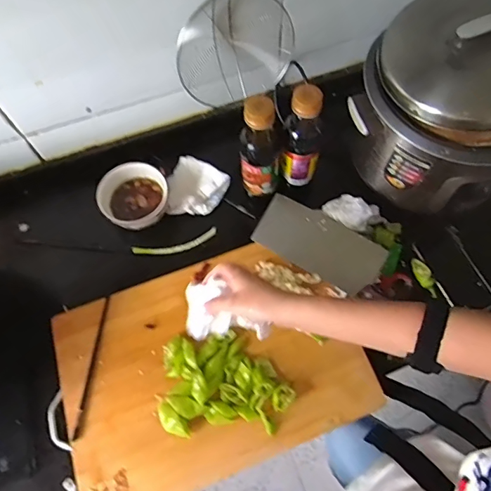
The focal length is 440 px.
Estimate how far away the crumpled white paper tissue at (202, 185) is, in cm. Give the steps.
Endpoints: (167, 181), (230, 181)
Real span ≈ 11.6 cm
Span in the image = 230 - 167 = 63 px
Depth = focal length * real span / span in the image = 440 * 11.6 / 63 = 81.0 cm
